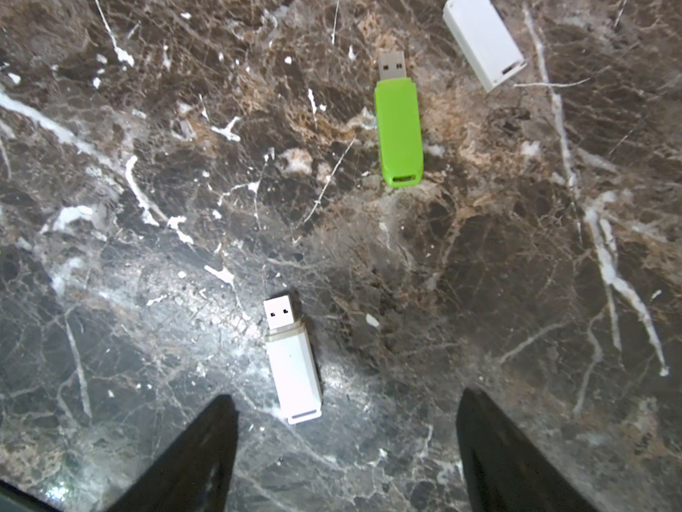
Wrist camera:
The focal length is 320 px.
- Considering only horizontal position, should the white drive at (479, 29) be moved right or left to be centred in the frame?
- Left.
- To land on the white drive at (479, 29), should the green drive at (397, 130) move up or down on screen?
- Up.
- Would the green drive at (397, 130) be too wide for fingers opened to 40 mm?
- No.
